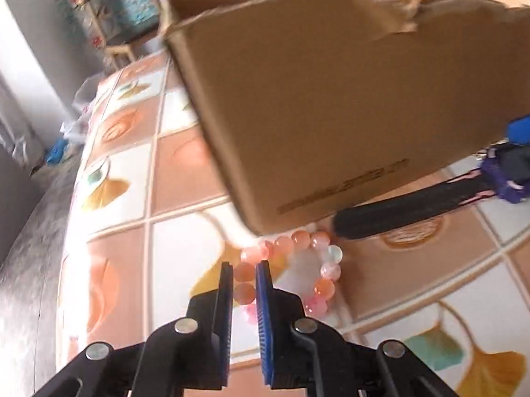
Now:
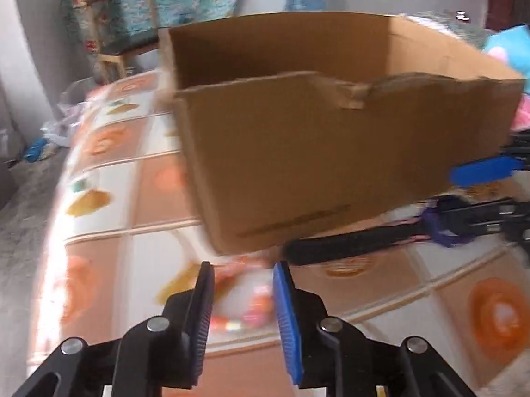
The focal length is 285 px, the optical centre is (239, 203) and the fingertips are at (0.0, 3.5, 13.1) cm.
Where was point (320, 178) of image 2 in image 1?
[366, 124]
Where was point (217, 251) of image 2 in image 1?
[254, 232]
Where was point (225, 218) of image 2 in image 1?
[258, 190]
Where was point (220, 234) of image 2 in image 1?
[255, 210]
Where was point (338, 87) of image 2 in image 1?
[384, 5]
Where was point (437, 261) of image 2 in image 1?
[506, 220]
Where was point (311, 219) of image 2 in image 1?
[362, 181]
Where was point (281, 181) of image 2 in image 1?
[319, 133]
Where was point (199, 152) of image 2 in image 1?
[211, 101]
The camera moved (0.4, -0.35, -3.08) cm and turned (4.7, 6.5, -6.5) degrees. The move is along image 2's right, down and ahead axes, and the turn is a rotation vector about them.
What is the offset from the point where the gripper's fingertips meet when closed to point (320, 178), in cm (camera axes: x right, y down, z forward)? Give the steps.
Same point in image 1: (366, 124)
Lens distortion: too large to triangulate
Depth by eye: about 14.8 cm
Right of the camera = (x - centre x) * depth / focal length = (320 - 239) * 14.8 / 285 = 4.2 cm
Down from the camera = (y - centre y) * depth / focal length = (178 - 203) * 14.8 / 285 = -1.3 cm
From the fingertips = (right, down, depth) - fingertips = (4.2, -1.3, 14.8) - (0.0, 3.5, 13.1) = (4.2, -4.8, 1.7) cm
If I closed now, would that point be between the fingertips? no
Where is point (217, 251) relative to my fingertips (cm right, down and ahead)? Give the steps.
Same point in image 1: (254, 232)
Lens distortion: small
Without the rotation = (254, 232) rotated by (-4.7, -6.5, 6.5) degrees = (217, 256)
Parallax in y = 256 - 251 = 5 px, too small to triangulate
Depth by eye: about 17.2 cm
Right of the camera = (x - centre x) * depth / focal length = (217 - 239) * 17.2 / 285 = -1.3 cm
Down from the camera = (y - centre y) * depth / focal length = (251 - 203) * 17.2 / 285 = 2.9 cm
From the fingertips = (right, down, depth) - fingertips = (-1.3, 2.9, 17.2) - (0.0, 3.5, 13.1) = (-1.3, -0.6, 4.1) cm
If I closed now, would that point be between the fingertips? no
